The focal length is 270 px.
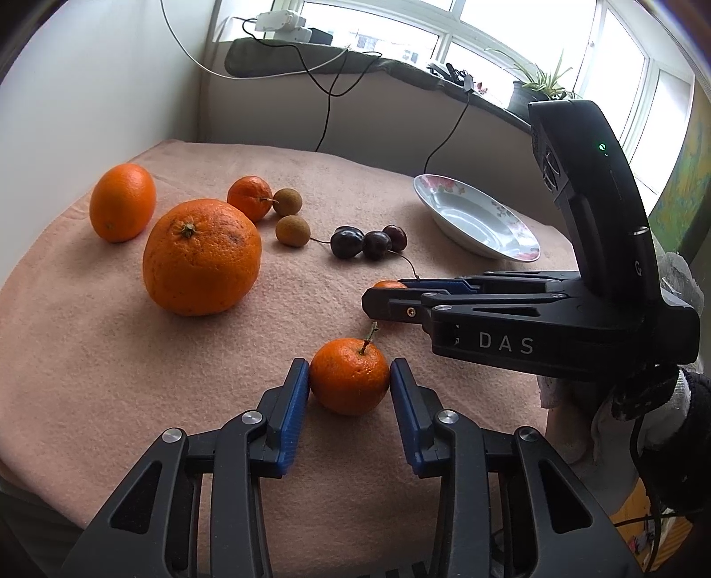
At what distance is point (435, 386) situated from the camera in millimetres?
148

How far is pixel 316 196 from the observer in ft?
0.902

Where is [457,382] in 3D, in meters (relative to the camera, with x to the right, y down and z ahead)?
(0.066, 0.053, 0.153)

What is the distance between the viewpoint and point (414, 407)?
8.4cm

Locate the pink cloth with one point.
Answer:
(111,378)

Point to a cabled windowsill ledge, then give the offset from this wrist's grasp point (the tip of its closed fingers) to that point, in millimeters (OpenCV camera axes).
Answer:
(356, 62), offset (11, -464, 237)

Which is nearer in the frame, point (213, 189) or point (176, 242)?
point (176, 242)

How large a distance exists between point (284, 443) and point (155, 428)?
76 mm

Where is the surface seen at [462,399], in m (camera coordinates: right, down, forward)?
(0.067, 0.062, 0.145)

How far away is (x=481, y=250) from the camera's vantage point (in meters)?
0.250

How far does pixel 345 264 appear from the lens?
0.676ft

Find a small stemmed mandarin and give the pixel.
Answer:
(350,376)

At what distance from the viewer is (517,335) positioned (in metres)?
0.075

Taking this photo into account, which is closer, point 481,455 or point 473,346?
point 481,455

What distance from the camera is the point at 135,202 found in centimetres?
15.1

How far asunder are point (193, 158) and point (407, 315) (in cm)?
34.3

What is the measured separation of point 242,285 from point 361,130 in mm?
463

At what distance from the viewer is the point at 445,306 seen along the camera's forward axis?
104 mm

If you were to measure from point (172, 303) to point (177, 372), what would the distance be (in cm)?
3.6

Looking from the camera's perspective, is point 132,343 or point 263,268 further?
point 263,268
